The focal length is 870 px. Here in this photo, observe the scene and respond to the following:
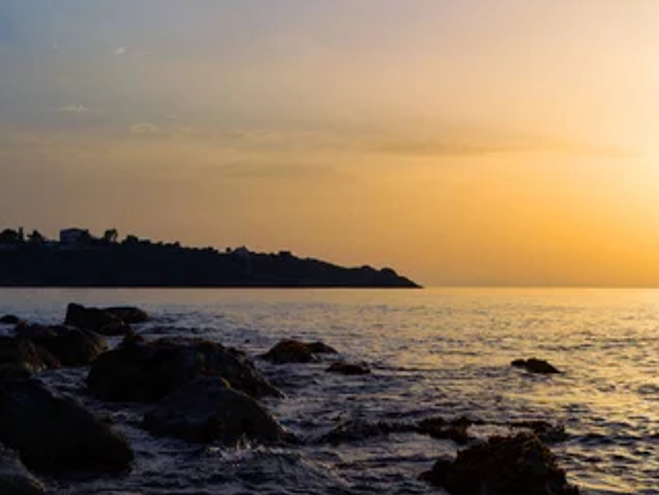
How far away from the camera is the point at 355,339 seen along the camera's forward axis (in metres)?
53.8

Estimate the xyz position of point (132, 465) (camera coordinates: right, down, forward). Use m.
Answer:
(-3.34, 3.74, 15.04)

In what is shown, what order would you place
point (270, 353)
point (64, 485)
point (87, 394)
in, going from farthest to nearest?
point (270, 353)
point (87, 394)
point (64, 485)

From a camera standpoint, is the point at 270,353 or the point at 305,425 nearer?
the point at 305,425

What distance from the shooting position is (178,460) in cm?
1577

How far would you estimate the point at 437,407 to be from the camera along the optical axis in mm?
23516

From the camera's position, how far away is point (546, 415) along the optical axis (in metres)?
21.7

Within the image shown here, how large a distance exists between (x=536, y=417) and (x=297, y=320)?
58.4m

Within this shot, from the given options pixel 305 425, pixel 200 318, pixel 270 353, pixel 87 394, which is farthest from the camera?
pixel 200 318

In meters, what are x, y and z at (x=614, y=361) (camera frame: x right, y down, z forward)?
(12.74, 5.11, 37.41)

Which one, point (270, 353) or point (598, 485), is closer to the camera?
point (598, 485)

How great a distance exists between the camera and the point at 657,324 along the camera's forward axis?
246ft

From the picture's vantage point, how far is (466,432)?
62.0 feet

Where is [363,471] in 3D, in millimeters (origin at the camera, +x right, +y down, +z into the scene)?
(603, 3977, 15180)

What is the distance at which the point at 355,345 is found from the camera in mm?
48491

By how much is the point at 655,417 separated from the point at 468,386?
824 centimetres

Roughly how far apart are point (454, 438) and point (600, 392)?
33.2ft

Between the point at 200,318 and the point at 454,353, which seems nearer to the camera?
the point at 454,353

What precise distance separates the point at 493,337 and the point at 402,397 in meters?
31.4

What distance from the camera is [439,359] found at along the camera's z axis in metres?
38.9

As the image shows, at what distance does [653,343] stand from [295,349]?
79.5 ft

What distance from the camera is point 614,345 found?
1899 inches

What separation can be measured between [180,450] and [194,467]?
5.29 ft
